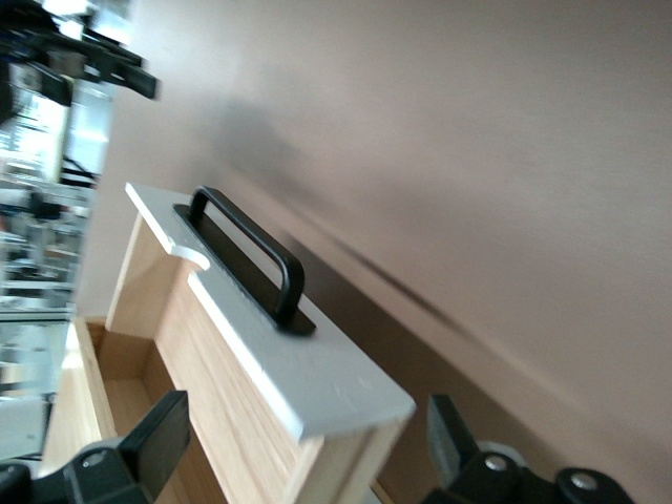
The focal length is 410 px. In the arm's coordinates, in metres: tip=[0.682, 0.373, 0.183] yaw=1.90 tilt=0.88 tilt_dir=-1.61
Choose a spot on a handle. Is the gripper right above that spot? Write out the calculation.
Handle: at (278, 305)
Spot straight below the gripper: (497, 367)
Offset right in the picture: about -0.069 m
Offset up in the picture: about 0.042 m
Picture right, in the arm's axes = (cos(yaw), sin(yaw)) = (cos(1.90), sin(1.90)) = (-0.323, 0.946)
Picture up, in the arm's axes = (-sin(yaw), cos(yaw)) = (-0.946, -0.323)
Move = offset right * picture right + offset up * picture up = -0.069 * (-0.323, 0.946) + 0.042 * (-0.946, -0.323) = (-0.017, -0.079) m
Target = tip + move = (0.682, 0.373) + (-0.017, -0.079) = (0.665, 0.294) m
Distance to move = sqrt((-0.017)^2 + (-0.079)^2) = 0.081 m
Lined up (within 0.02 m)? 0.081 >= 0.02, so no
